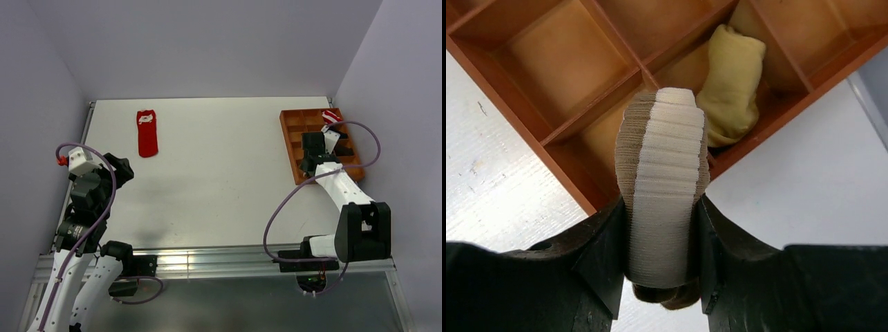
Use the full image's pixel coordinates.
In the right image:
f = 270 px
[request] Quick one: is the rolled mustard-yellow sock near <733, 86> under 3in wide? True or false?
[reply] true
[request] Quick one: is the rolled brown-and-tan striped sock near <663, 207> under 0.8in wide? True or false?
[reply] false
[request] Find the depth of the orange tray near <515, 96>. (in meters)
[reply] about 0.196m
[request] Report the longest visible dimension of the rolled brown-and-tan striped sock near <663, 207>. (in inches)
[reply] about 3.5in
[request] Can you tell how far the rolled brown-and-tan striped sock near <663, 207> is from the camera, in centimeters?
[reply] about 11.9cm
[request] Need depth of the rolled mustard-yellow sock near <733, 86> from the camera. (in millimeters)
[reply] about 188mm
